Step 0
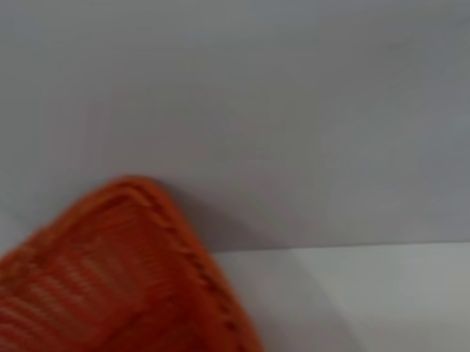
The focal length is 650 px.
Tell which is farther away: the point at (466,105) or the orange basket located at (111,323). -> the orange basket located at (111,323)
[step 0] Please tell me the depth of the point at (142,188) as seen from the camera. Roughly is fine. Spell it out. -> thirty-nine centimetres
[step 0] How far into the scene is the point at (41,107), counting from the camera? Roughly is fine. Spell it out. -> thirty-five centimetres
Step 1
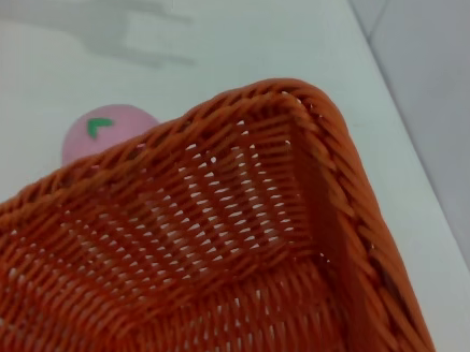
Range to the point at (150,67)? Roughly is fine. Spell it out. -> fifty-two centimetres
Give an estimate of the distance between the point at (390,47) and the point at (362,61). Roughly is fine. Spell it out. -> three centimetres
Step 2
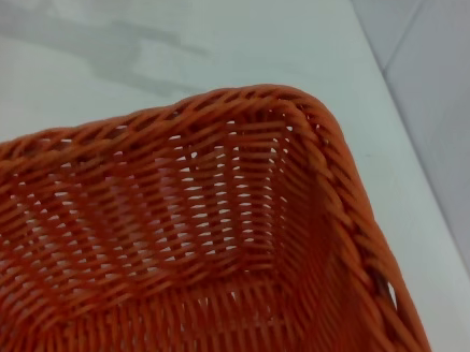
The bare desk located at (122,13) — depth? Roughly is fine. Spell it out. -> fifty-seven centimetres
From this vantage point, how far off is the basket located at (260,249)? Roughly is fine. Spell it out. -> thirty-six centimetres
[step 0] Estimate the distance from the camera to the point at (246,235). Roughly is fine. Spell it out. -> forty-five centimetres
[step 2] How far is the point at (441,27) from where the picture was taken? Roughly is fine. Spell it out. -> fifty-two centimetres
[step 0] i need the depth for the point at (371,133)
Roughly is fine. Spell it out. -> thirty-three centimetres
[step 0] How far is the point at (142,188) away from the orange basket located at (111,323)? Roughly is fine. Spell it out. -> eleven centimetres
